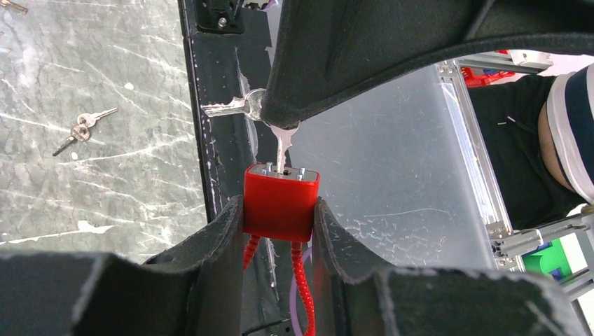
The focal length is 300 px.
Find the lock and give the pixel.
(280, 199)

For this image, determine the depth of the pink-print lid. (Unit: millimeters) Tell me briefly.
I don't see any pink-print lid in this image.

